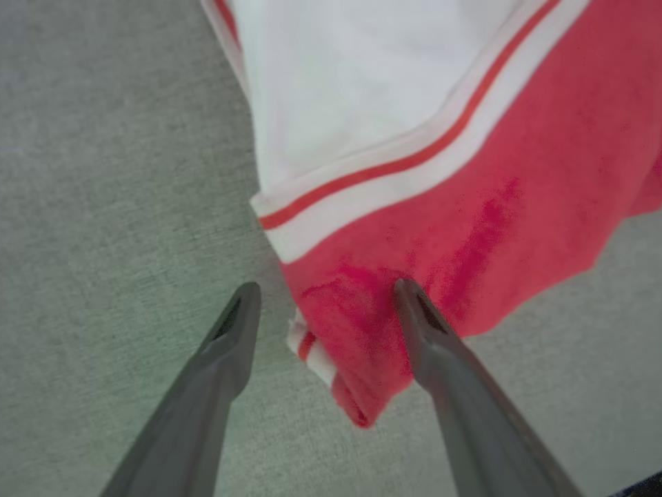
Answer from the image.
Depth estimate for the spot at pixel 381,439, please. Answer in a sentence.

That's 0.132 m.

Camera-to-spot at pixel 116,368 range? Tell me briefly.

Estimated at 0.116 m.

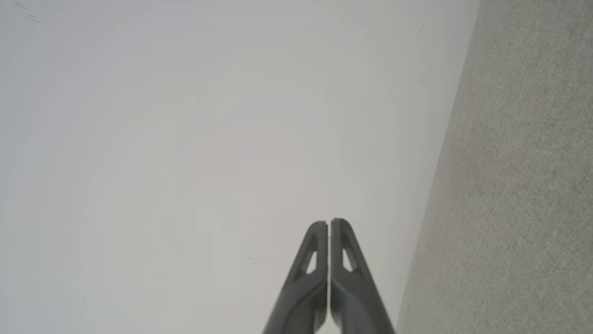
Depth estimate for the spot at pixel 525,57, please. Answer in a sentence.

That's 0.217 m.

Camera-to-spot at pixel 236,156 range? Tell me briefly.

Estimated at 0.525 m.

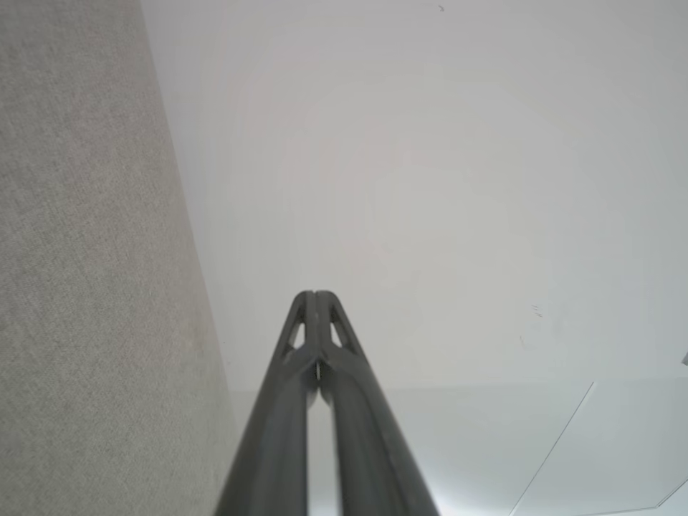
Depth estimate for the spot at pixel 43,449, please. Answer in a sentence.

That's 0.167 m.

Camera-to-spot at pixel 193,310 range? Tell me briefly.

Estimated at 0.344 m.

